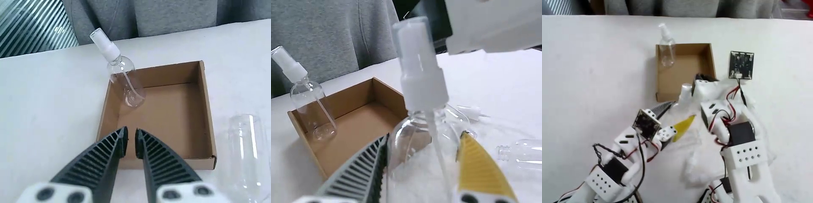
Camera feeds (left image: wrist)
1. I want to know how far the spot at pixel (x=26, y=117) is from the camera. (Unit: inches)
16.5 inches
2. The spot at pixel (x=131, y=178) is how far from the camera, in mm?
272 millimetres
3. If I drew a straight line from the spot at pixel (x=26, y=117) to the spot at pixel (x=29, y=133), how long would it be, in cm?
4.6 centimetres
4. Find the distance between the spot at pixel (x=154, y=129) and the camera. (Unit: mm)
317 millimetres
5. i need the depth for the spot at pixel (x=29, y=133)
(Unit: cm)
39.1 centimetres
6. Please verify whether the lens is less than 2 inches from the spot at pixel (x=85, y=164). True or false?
False
